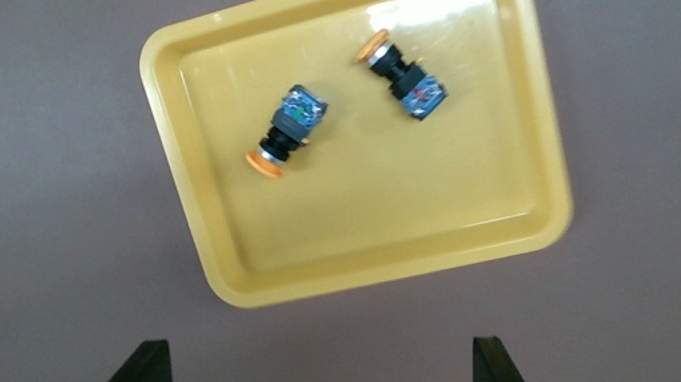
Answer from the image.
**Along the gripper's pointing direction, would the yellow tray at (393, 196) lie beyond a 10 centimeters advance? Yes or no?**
yes

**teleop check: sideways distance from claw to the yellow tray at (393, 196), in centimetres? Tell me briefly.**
Measured left/right from the fingertips, the yellow tray at (393, 196) sits 4.8 centimeters to the right.

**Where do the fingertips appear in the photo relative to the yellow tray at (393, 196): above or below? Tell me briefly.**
In the photo, the fingertips are below the yellow tray at (393, 196).

